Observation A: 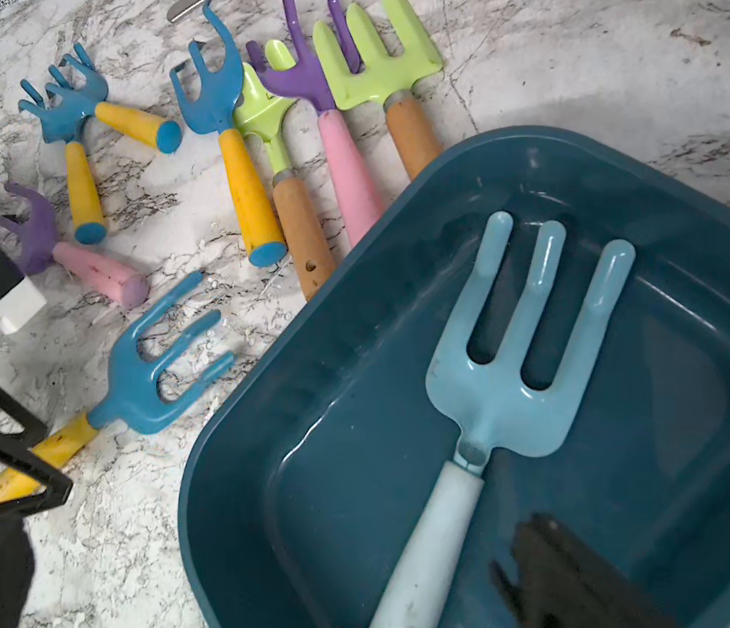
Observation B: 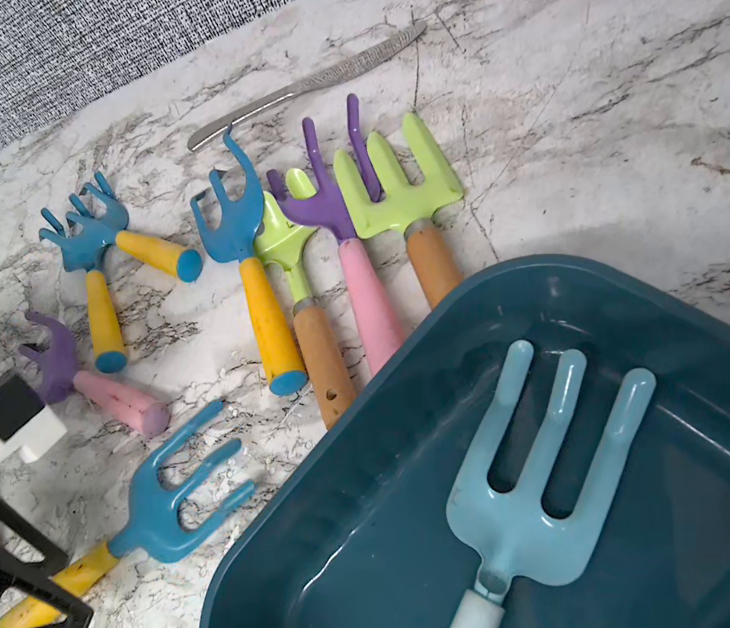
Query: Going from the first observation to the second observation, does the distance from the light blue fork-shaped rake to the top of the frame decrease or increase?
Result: increase
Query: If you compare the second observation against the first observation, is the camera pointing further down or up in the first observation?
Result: down
